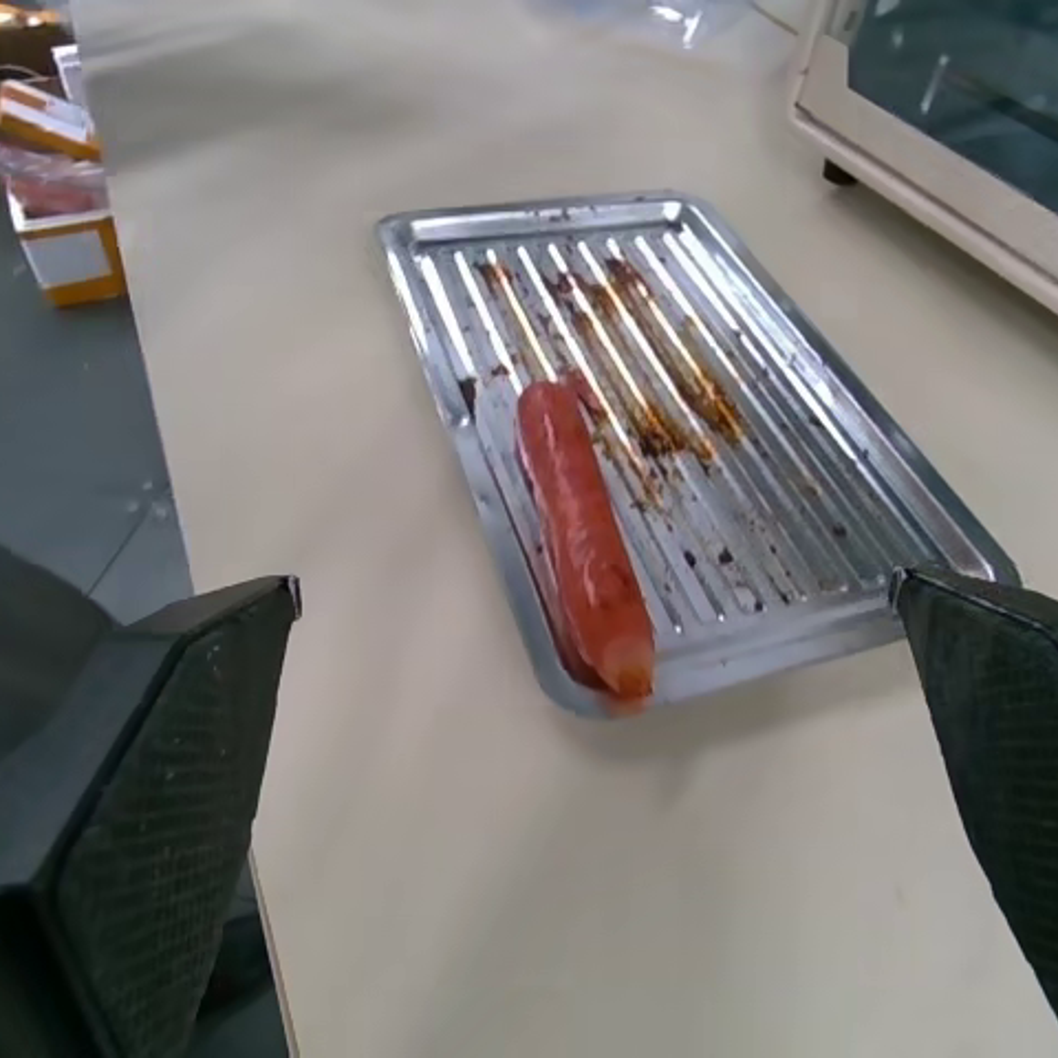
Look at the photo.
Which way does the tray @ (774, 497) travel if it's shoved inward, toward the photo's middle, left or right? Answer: left
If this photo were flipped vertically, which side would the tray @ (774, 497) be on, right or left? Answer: right
